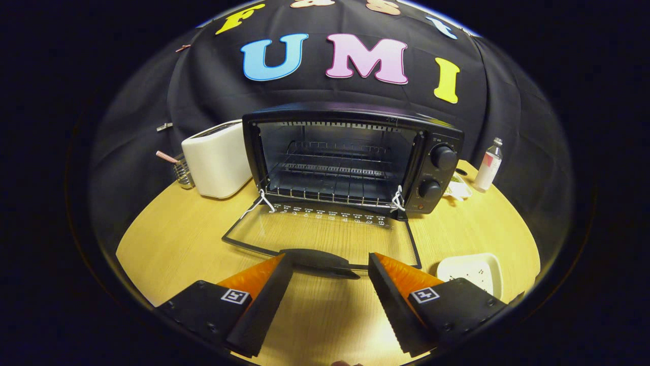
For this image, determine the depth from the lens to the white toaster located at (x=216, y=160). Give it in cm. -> 26.1 centimeters.
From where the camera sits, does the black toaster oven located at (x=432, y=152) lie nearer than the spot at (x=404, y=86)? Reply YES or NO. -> YES.
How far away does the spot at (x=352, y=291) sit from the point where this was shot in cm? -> 16.8 centimeters.
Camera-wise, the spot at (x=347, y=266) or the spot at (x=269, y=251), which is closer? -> The spot at (x=347, y=266).
